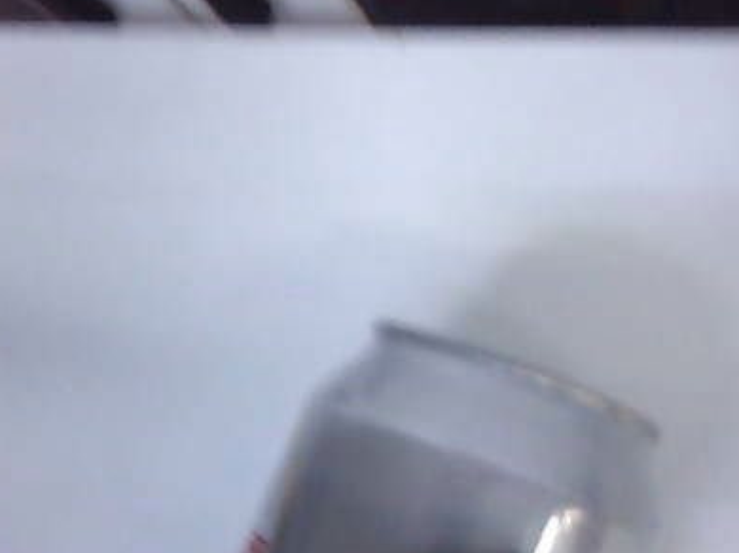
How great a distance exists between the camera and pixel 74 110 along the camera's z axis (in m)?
0.271

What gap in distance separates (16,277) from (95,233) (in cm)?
3.0

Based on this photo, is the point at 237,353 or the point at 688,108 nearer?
the point at 688,108

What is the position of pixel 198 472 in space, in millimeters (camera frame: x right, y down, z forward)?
(-43, 49, 215)

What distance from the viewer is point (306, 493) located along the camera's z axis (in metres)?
0.135

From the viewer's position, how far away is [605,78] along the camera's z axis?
0.668ft

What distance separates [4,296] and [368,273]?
0.118 metres

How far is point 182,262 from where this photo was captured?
237 mm

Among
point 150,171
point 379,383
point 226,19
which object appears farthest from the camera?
point 226,19

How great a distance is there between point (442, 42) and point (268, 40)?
0.176ft

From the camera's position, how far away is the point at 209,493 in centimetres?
21.2

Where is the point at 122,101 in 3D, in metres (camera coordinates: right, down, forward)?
(-0.074, -0.053, 0.264)

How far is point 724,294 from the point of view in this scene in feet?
0.584

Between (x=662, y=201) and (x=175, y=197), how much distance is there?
13.1cm

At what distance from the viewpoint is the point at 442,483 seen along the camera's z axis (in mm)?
125

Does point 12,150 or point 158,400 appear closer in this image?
point 158,400

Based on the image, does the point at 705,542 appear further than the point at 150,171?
No

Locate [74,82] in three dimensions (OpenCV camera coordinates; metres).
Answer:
(-0.092, -0.060, 0.275)

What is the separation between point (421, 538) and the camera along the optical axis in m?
0.122

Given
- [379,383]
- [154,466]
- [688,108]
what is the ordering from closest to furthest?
[379,383] → [688,108] → [154,466]

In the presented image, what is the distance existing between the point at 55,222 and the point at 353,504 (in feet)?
0.550

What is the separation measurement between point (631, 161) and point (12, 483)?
0.600ft

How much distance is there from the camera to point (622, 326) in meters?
0.184
